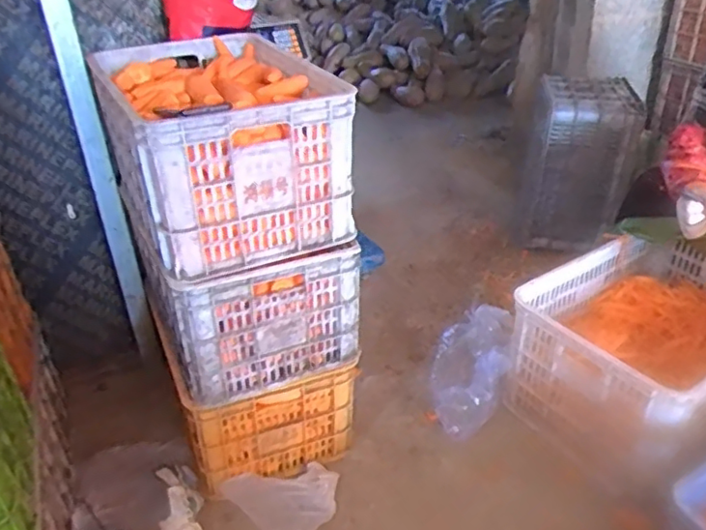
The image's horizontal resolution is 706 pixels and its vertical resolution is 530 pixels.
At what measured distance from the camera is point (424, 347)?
1696 millimetres

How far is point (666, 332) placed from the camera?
1.450 m

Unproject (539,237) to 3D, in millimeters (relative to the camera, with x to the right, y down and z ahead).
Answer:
(622, -92, 1993)

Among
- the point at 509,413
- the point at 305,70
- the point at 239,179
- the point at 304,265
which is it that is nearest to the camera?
the point at 239,179

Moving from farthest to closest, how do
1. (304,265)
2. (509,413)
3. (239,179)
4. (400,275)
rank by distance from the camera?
(400,275) > (509,413) > (304,265) > (239,179)

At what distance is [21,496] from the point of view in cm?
89.2

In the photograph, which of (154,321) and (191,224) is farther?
(154,321)

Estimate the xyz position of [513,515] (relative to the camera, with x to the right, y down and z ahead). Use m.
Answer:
(0.332, 0.518, 1.236)

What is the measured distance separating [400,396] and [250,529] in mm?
466

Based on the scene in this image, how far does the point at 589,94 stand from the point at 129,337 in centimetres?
149.7

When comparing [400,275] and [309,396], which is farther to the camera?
[400,275]

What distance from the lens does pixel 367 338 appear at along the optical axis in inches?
65.87

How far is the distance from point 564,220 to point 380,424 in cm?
97.6

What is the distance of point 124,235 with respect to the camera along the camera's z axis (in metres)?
1.431

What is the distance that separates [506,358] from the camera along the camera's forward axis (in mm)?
1365

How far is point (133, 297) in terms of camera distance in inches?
58.20

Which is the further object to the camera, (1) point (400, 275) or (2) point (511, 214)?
(2) point (511, 214)

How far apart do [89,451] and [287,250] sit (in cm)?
78.0

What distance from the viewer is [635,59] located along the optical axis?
2.153m

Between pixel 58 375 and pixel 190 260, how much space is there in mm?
682

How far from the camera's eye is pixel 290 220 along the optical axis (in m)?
1.051

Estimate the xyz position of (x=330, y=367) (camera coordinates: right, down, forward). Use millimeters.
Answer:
(-44, 206, 1220)

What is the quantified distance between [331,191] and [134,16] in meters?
0.745
